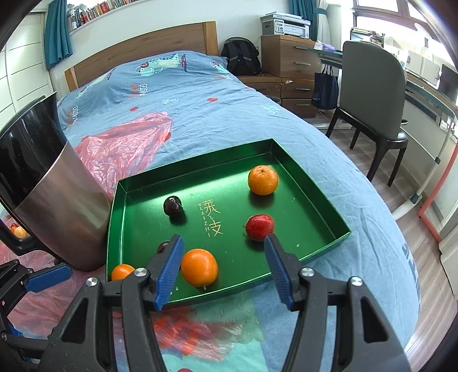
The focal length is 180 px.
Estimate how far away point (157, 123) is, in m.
0.475
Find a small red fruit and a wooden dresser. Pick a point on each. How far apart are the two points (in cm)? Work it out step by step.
Small red fruit: pixel (260, 226), depth ≈ 19.4 cm
Wooden dresser: pixel (290, 66), depth ≈ 118.4 cm
Difference across the image ≈ 127.3 cm
Depth difference = 118.4 - 19.4 = 99.0 cm
Straight-line distance = √(difference across the image² + depth difference²) = √(127.3² + 99.0²) = 161.3 cm
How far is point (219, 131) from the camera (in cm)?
40.6
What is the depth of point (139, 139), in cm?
41.5
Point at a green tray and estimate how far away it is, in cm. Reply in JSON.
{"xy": [209, 182], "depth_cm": 29.1}
